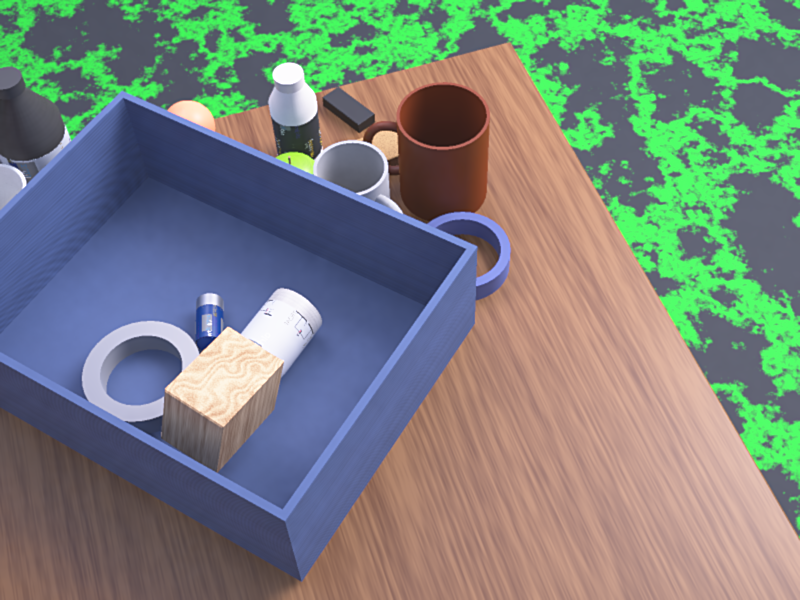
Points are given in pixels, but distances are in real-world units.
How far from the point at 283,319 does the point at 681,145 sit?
128.0cm

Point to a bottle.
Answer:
[294,113]

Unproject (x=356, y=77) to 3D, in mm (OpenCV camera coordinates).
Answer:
(-86, -439, 2247)

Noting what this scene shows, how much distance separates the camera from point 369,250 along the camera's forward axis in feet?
3.566

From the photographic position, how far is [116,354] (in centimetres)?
107.1

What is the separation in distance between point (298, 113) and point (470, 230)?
210 millimetres

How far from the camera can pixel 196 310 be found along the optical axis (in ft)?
3.577

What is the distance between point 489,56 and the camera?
51.65 inches

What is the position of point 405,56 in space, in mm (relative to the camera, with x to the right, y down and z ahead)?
(11, -487, 2277)

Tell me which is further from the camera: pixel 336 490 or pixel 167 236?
pixel 167 236

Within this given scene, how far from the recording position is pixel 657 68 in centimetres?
223.2

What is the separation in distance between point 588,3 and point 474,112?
51.86 inches

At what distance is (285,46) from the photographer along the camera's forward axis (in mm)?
2306

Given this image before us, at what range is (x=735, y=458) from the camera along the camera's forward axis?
3.292ft

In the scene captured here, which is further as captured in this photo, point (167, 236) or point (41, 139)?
point (167, 236)

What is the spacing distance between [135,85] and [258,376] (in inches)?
57.55

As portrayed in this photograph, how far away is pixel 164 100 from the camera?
222.8 cm

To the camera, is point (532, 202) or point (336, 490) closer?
point (336, 490)
